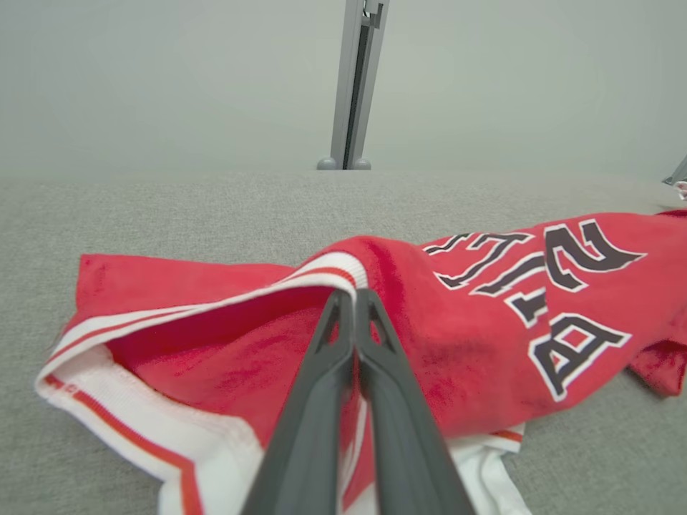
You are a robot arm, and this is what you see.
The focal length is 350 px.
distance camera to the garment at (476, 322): 0.119 m
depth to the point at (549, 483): 0.148 m
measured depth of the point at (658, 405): 0.183 m
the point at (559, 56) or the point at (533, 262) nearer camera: the point at (533, 262)
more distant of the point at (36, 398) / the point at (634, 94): the point at (634, 94)
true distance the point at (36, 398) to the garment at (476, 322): 0.192 m
